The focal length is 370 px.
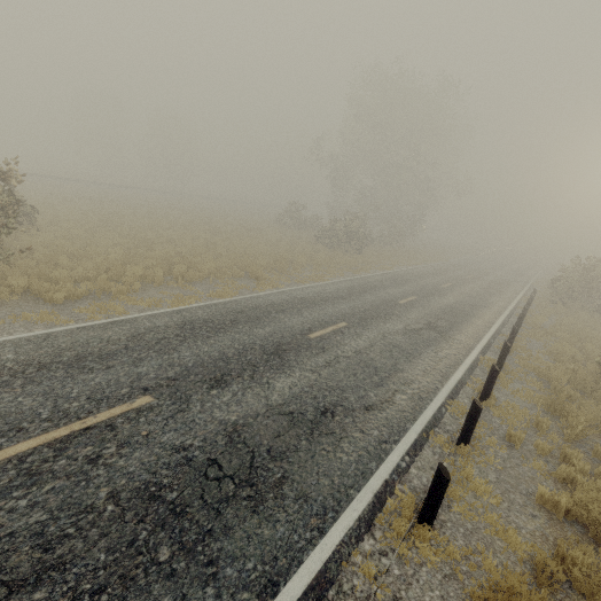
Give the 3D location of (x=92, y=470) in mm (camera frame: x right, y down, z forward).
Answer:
(-2691, 2190, 4596)

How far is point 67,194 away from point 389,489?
106 feet

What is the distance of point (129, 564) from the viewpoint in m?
3.70

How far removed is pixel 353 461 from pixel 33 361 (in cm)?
606

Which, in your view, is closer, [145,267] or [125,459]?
[125,459]

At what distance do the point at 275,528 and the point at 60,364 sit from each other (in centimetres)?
500

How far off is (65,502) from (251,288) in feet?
37.2

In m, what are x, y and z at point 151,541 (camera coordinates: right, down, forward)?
(-1.64, 2.65, 3.97)

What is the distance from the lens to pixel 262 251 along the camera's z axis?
2257 centimetres

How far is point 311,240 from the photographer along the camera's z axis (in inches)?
1237

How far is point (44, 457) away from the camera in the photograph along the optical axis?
4605 millimetres

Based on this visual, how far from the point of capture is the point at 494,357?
514 inches

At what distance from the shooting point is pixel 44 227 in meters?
17.1

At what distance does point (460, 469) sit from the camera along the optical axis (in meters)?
6.65

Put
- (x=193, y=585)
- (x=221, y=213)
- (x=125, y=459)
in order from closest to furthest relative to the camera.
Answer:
(x=193, y=585) → (x=125, y=459) → (x=221, y=213)

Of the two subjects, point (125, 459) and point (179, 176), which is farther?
point (179, 176)

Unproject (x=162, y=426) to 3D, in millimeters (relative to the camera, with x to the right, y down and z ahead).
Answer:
(-2188, 1970, 5675)

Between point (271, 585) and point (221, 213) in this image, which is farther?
point (221, 213)

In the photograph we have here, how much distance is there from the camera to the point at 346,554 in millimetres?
4589

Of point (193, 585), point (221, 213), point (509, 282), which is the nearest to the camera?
point (193, 585)
